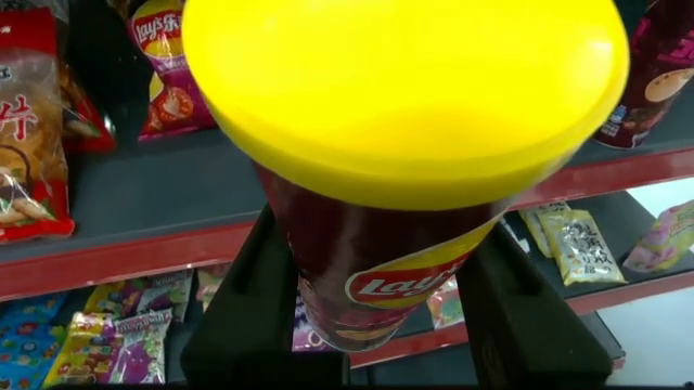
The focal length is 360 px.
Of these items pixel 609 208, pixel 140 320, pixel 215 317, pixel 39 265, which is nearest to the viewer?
pixel 215 317

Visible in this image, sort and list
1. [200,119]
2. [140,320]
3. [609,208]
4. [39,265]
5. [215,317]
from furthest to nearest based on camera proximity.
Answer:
1. [609,208]
2. [140,320]
3. [200,119]
4. [39,265]
5. [215,317]

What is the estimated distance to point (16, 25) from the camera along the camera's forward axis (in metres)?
0.402

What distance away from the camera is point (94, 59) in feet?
1.630

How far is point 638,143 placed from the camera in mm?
413

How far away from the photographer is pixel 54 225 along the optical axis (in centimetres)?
35.5

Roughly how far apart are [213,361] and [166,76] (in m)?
0.456

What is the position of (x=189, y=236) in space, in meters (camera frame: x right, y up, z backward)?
(-0.159, -0.034, -0.353)

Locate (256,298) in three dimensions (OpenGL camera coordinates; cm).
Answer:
(-2.0, -2.1, -7.6)

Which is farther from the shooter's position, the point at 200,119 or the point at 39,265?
the point at 200,119

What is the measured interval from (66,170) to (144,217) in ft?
0.405

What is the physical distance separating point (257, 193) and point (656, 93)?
1.466 feet

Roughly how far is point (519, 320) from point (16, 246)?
1.526 ft

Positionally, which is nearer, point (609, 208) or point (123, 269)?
point (123, 269)

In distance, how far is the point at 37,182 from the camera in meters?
0.363

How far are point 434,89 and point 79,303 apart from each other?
945 millimetres

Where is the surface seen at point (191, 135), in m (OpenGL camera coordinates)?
(-0.212, 0.090, -0.476)

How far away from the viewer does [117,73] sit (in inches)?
20.13

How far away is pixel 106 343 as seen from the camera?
26.97 inches

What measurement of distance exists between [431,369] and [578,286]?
469mm

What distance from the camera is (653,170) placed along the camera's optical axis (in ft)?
1.341

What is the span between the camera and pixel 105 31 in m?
0.478

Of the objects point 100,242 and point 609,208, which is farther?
point 609,208
